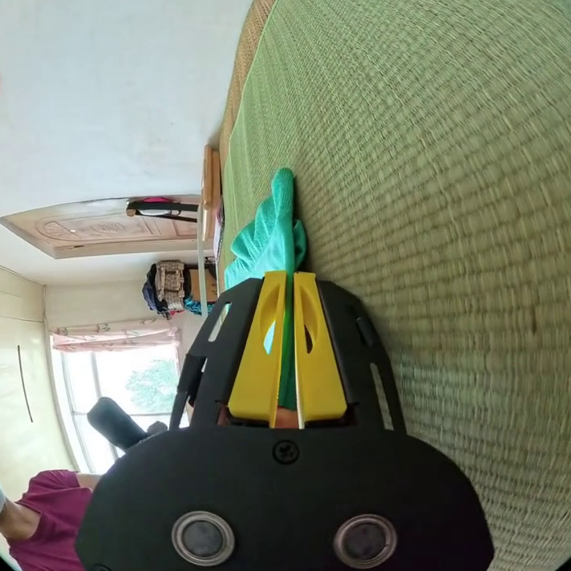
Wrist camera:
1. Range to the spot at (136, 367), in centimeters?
321.3 cm
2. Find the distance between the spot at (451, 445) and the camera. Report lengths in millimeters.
87 mm
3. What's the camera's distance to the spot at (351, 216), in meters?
0.166 m
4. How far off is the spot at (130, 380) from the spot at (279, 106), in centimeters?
436.3 cm
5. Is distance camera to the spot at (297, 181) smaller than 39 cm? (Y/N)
Y
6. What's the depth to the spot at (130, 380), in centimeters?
316.6 cm
